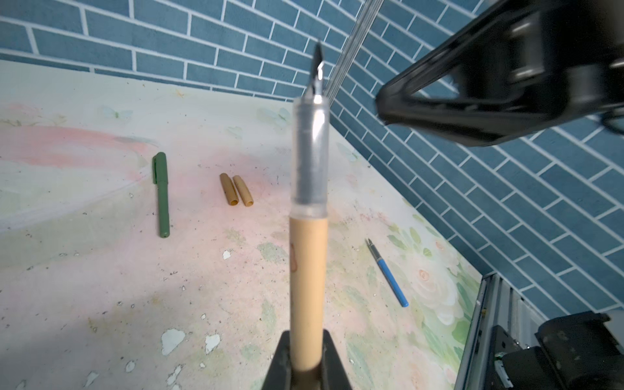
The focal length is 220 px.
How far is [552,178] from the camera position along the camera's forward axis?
48.5 cm

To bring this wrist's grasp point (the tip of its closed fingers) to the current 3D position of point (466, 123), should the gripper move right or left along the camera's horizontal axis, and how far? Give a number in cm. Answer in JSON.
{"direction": "right", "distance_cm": 8.1}

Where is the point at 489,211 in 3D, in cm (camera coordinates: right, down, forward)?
(48.8, -0.5, 57.2)

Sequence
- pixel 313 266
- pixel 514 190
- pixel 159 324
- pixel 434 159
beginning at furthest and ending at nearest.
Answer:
pixel 434 159, pixel 514 190, pixel 159 324, pixel 313 266

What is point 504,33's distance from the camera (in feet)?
0.34

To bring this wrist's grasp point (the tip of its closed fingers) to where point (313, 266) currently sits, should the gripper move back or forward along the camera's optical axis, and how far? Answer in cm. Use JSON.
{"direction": "back", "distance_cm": 3.2}

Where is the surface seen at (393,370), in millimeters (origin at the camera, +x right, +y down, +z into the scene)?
(118, 190, 284)

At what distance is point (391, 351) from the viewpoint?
29.9 cm

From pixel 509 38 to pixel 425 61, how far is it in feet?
0.11

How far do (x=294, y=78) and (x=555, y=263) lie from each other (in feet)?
2.65

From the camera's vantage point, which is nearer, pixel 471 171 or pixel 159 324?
pixel 159 324

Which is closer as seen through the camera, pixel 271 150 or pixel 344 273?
pixel 344 273

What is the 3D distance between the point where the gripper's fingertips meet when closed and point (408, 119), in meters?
0.12

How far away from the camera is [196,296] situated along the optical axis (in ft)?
0.78

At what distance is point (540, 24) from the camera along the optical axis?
0.09 m

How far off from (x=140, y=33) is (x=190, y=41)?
0.09m

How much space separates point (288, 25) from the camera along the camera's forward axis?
0.55 metres

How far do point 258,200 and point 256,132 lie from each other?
0.683ft

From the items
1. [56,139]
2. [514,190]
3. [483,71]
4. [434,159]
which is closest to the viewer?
[483,71]

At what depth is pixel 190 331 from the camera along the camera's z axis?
215 millimetres

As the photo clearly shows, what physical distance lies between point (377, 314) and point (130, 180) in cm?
38.7

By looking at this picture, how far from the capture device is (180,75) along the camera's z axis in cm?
47.7

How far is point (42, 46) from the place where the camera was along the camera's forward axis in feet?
1.10

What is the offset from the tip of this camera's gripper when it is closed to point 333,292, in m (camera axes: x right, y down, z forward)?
(0.045, 0.056, 0.224)

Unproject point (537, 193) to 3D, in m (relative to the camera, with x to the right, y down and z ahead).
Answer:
(0.542, -0.044, 0.505)

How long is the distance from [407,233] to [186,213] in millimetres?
463

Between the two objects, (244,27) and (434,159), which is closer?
(244,27)
